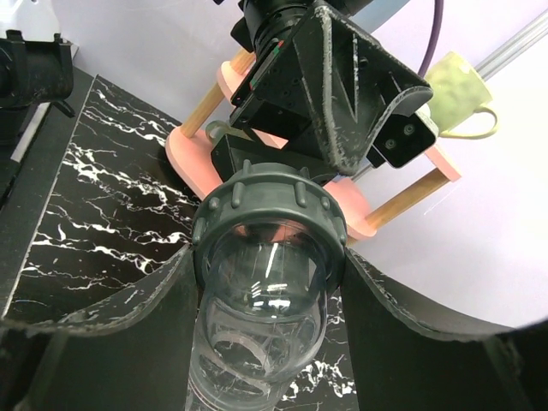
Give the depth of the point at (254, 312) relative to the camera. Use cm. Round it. about 11 cm
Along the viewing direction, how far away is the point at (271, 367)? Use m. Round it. about 0.12 m
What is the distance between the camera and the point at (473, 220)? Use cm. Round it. about 71 cm
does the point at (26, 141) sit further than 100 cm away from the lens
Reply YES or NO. NO
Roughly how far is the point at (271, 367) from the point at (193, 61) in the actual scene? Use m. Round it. about 0.69 m
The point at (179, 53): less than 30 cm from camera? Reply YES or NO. NO
